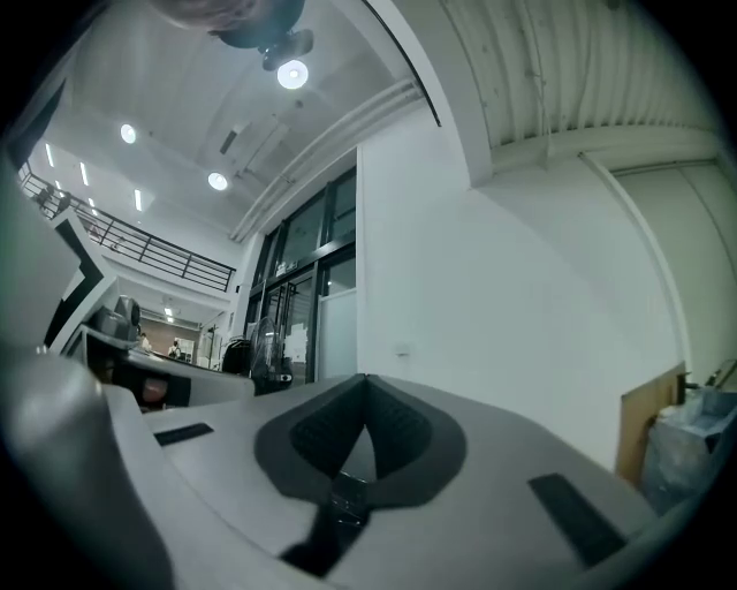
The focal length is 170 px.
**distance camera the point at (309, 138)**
289.2 cm

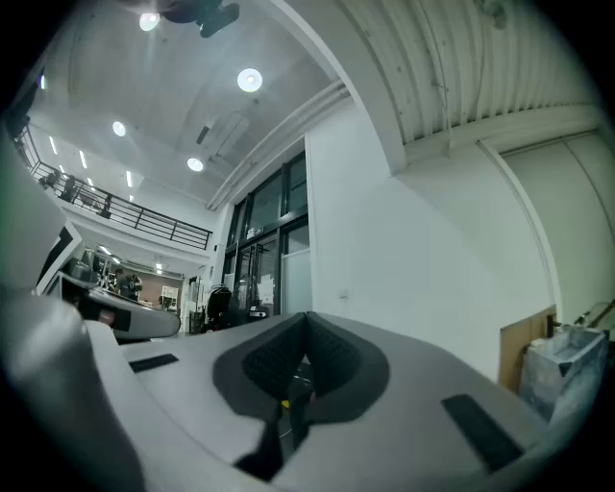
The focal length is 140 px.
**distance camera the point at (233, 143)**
347.7 cm

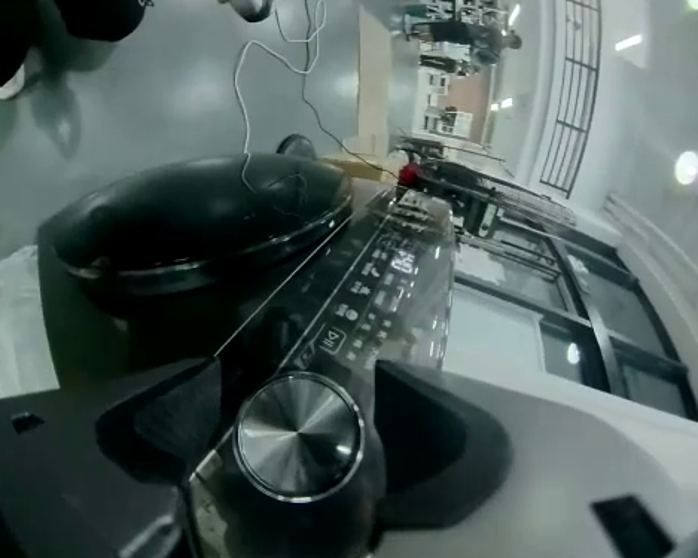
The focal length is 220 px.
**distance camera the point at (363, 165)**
125.0 cm

